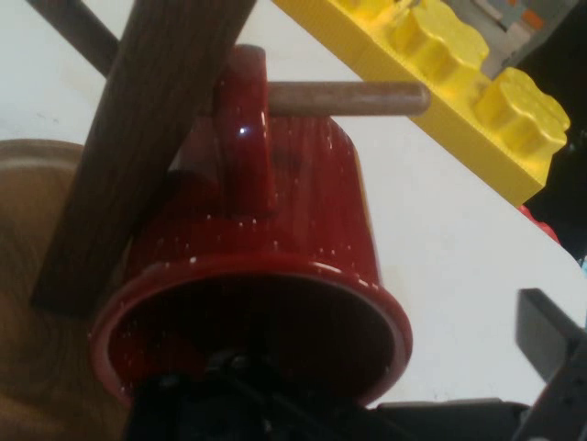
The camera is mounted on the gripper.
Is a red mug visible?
yep
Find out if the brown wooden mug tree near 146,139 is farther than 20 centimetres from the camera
nope
